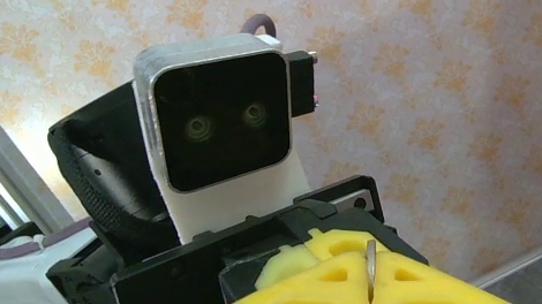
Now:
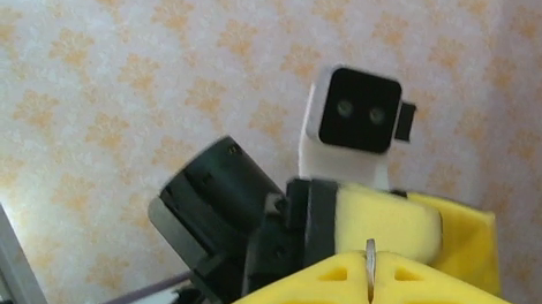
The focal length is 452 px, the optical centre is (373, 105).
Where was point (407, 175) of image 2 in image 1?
[413, 75]
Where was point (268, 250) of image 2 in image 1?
moved
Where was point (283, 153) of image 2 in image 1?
hidden
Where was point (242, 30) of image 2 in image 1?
out of view
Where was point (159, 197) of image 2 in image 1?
moved
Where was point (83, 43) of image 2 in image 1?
out of view
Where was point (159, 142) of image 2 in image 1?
hidden
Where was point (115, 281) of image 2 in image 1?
hidden
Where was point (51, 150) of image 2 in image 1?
[44, 82]
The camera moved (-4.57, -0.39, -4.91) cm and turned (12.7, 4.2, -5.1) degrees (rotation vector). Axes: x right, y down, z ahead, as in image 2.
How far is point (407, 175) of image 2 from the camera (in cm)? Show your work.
In image 1: (413, 75)
Lens distortion: small
Corrected for the turn = (413, 75) rotated by (-12.7, -4.2, 5.1) degrees = (378, 178)
Shift in x = 378 − 407 = -29 px
Pixels from centre = 378 − 373 = 5 px
Depth = (focal length × move right − pixels from centre × move ahead) ÷ shift = (452 × (-4.57) − 5 × (-4.91)) ÷ (-29) = (-2065.64 − (-24.55)) ÷ (-29) = -2041.09 ÷ (-29) = 70.4 cm
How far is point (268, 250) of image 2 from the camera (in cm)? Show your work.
In image 1: it moved, so can't triangulate
Depth ≈ 19.4 cm
